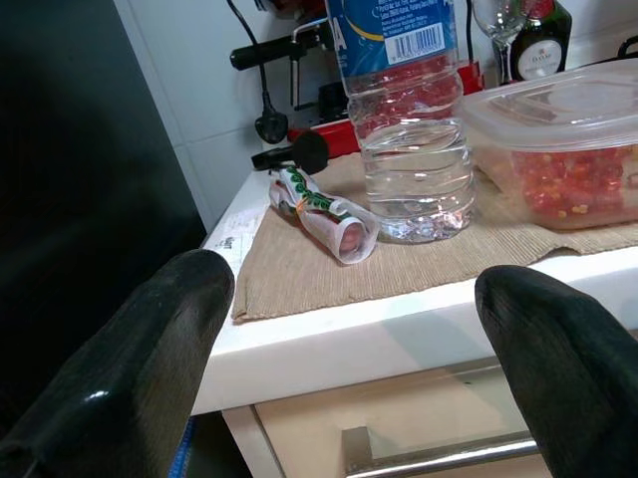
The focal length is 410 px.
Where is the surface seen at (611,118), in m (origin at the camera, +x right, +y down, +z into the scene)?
(0.120, -0.051, 0.166)

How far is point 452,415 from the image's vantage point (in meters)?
0.223

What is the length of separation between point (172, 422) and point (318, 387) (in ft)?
0.442

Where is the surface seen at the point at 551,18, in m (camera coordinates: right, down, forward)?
(0.307, -0.298, 0.538)

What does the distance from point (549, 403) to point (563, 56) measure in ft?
2.088

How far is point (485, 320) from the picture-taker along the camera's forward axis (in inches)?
3.86

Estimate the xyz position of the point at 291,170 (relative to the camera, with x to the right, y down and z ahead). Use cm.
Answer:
(-2.4, -5.6, 32.5)

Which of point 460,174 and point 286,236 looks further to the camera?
point 286,236

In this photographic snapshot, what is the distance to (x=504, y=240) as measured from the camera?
0.215 meters

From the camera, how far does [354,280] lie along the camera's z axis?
221 mm

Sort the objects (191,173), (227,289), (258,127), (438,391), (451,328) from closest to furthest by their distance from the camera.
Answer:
(227,289)
(451,328)
(438,391)
(258,127)
(191,173)

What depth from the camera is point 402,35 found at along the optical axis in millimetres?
181

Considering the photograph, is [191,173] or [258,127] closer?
[258,127]

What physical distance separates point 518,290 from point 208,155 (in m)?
0.708

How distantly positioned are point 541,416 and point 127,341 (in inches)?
2.93

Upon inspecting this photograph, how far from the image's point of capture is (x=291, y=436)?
0.750 feet

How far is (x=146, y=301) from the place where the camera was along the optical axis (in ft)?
0.227

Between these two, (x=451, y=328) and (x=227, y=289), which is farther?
(x=451, y=328)

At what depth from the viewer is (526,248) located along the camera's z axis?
0.669 feet

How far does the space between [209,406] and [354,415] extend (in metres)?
0.077

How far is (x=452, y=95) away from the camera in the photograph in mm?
208

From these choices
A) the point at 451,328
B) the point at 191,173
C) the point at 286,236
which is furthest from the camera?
the point at 191,173

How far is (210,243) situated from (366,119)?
168 millimetres
